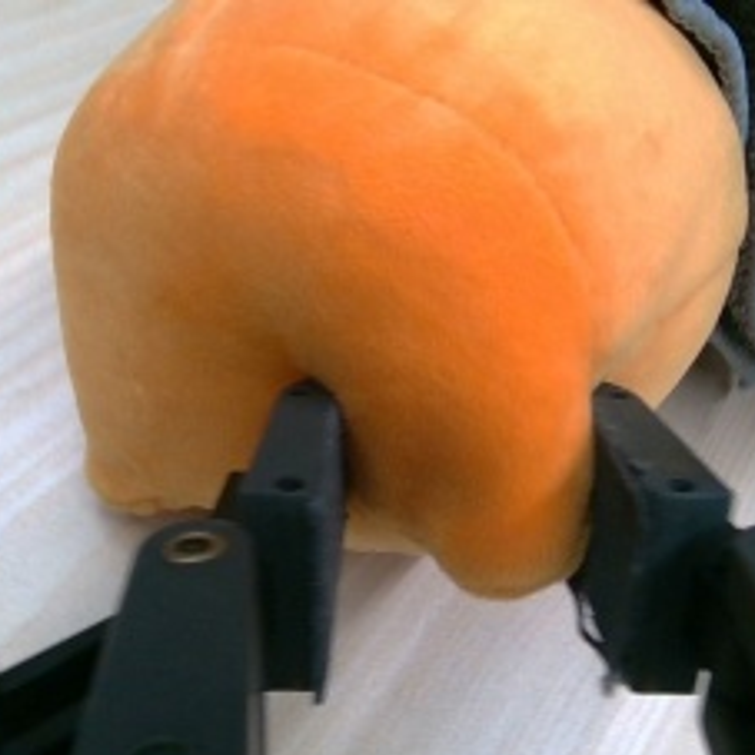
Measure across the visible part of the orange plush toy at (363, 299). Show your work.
True span ≈ 10.9 cm
Opposite edges: (58, 299), (720, 299)
Apparent span = 720 - 58 = 662 px
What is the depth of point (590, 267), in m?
0.087
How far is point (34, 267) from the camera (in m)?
0.186
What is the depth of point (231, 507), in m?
0.081
